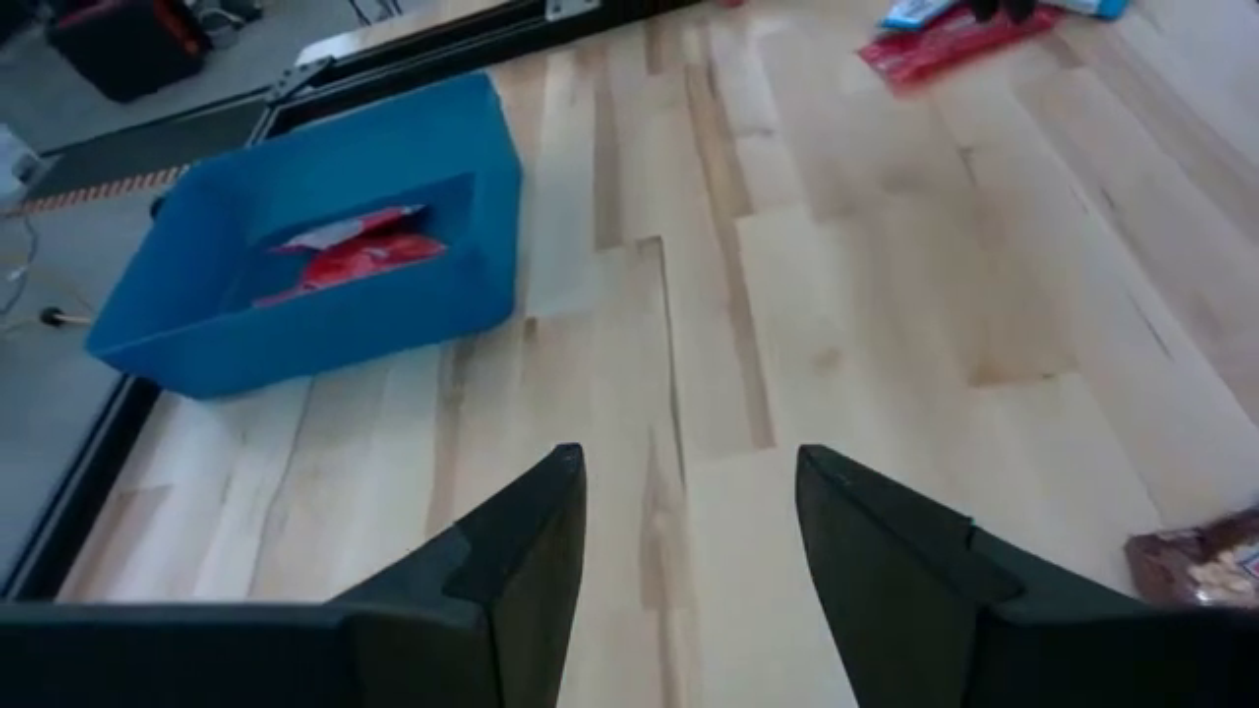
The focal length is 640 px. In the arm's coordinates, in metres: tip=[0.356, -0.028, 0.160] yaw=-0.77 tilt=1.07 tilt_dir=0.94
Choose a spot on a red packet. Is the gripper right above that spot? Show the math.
Red packet: pixel (911, 58)
Spot straight below the gripper: (781, 692)
Gap right in the picture ~ 0.143 m
Gap up in the picture ~ 0.364 m
Picture right, in the arm's axes = (cos(yaw), sin(yaw)) = (cos(-0.77), sin(-0.77)) = (0.718, -0.696)
Picture up, in the arm's axes = (-sin(yaw), cos(yaw)) = (0.696, 0.718)
Move = gap right * picture right + gap up * picture up = 0.143 * (0.718, -0.696) + 0.364 * (0.696, 0.718) = (0.356, 0.162) m
New position = tip + move = (0.356, -0.028) + (0.356, 0.162) = (0.712, 0.134) m
Length of the move = sqrt(0.356**2 + 0.162**2) = 0.391 m
Lined up (within 0.02 m)? 0.391 >= 0.02, so no
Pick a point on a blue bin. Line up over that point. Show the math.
Blue bin: pixel (414, 150)
Spot straight below the gripper: (781, 692)
Gap right in the picture ~ -0.210 m
Gap up in the picture ~ 0.367 m
Picture right, in the arm's axes = (cos(yaw), sin(yaw)) = (cos(-0.77), sin(-0.77)) = (0.718, -0.696)
Picture up, in the arm's axes = (-sin(yaw), cos(yaw)) = (0.696, 0.718)
Move = gap right * picture right + gap up * picture up = -0.210 * (0.718, -0.696) + 0.367 * (0.696, 0.718) = (0.105, 0.410) m
New position = tip + move = (0.356, -0.028) + (0.105, 0.410) = (0.461, 0.382) m
Length of the move = sqrt(0.105**2 + 0.410**2) = 0.423 m
Lined up to begin with (within 0.02 m)? 0.423 >= 0.02, so no
